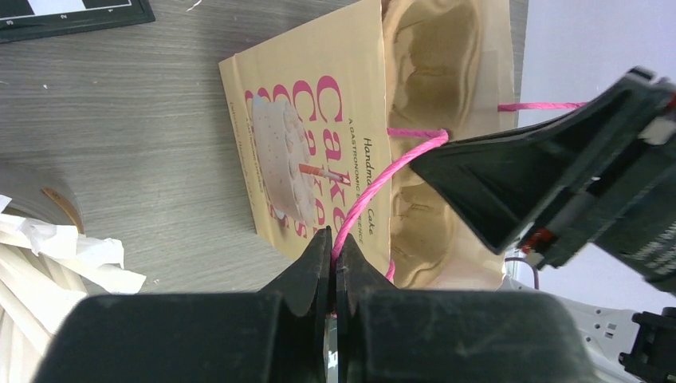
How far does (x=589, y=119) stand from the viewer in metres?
0.14

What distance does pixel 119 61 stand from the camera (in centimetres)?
32.6

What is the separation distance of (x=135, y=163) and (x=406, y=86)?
27.5cm

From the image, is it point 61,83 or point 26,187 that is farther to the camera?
point 61,83

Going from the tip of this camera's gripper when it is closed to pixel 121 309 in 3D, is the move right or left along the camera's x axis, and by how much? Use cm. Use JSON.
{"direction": "left", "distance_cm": 1.8}

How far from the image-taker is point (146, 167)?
0.35 m

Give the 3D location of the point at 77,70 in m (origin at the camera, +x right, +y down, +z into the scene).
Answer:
(-0.236, -0.112, 0.309)

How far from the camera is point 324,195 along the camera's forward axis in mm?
244

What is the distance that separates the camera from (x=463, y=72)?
244 mm

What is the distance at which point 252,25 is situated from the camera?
0.39 metres

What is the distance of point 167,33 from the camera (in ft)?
1.13

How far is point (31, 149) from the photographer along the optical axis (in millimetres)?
299

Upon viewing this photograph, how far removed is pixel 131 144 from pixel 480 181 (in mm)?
327

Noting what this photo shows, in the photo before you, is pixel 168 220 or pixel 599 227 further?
pixel 168 220

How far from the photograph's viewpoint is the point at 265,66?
0.27 m

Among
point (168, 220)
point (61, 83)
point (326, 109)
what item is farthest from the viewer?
point (168, 220)

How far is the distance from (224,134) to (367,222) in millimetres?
255

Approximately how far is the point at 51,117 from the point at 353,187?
0.29 metres

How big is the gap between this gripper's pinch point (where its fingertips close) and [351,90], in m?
0.08

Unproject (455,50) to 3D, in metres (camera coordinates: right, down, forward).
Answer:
(0.084, -0.101, 0.243)

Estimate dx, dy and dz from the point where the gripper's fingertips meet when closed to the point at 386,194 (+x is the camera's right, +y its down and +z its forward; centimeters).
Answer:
(2.9, -1.8, 3.9)

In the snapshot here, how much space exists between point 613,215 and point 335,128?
145mm

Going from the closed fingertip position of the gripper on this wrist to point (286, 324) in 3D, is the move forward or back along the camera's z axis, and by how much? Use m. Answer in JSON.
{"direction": "back", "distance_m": 0.108}

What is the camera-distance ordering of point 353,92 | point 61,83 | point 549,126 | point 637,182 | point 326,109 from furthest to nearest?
point 61,83 → point 326,109 → point 353,92 → point 549,126 → point 637,182

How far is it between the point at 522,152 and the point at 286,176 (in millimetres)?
181

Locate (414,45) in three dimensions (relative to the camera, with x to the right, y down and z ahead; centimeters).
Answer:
(5.8, -11.2, 25.9)

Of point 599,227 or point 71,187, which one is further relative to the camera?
point 71,187
